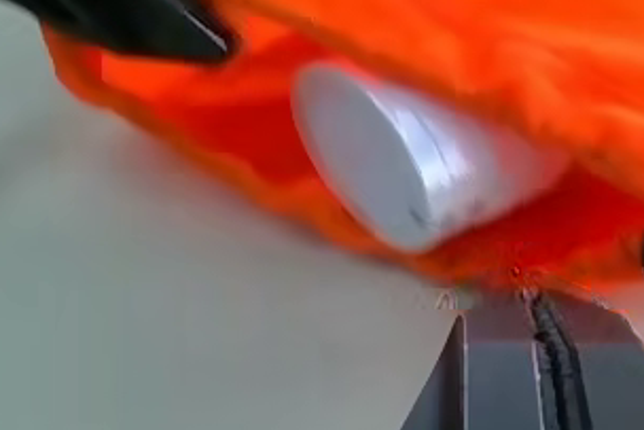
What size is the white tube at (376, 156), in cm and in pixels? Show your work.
Actual span ≈ 4.0 cm
Edge pixels: (297, 123), (505, 212)
Apparent span = √((505 − 297)² + (212 − 123)²) = 226 px
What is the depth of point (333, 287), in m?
0.154
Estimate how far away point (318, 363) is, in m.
0.144
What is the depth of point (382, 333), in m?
0.147
